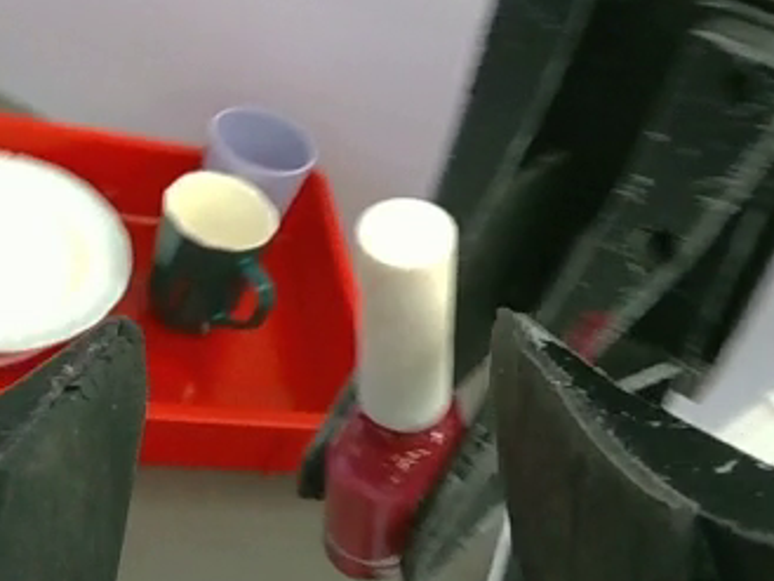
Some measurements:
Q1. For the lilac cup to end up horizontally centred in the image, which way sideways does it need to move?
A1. right

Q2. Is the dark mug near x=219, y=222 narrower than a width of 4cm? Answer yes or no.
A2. no

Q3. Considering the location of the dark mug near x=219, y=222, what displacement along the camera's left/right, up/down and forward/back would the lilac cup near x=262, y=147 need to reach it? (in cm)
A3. left by 3cm, down by 6cm, back by 10cm

